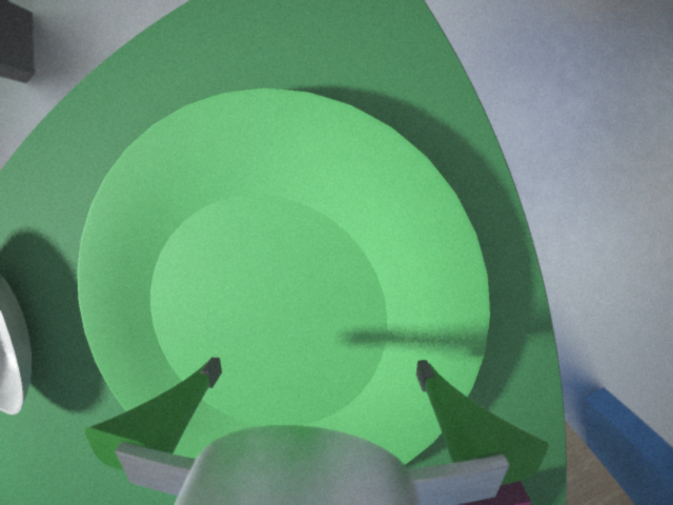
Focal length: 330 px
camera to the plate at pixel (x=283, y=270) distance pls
18.2 cm.
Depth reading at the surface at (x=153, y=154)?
16.3 cm.
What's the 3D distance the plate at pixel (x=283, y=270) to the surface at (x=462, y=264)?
9.6 cm.
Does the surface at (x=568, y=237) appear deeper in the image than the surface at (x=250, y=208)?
Yes.
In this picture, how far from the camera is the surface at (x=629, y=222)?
96.7 cm.
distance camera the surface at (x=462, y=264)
16.3 cm.
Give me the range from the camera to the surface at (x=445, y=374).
17.5 cm.
